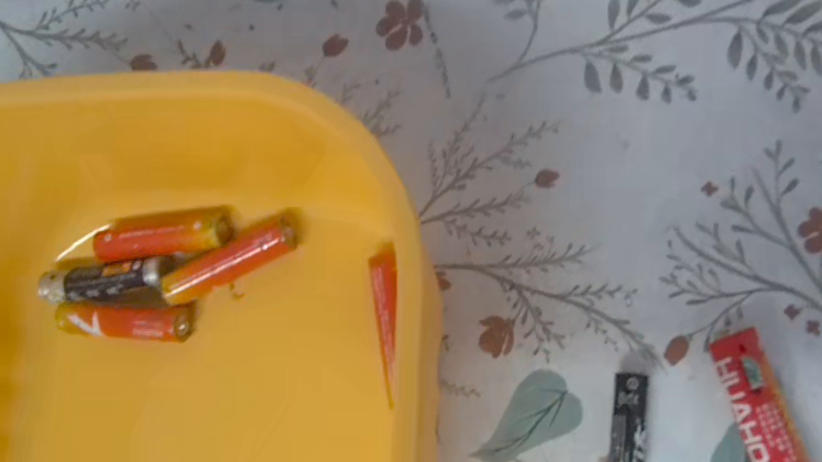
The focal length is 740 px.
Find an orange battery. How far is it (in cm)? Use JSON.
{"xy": [271, 241], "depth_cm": 22.8}
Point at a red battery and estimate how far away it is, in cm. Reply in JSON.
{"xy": [769, 438], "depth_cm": 19.3}
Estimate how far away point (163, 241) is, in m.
0.23
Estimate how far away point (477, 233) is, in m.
0.23
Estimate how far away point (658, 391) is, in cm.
21.2
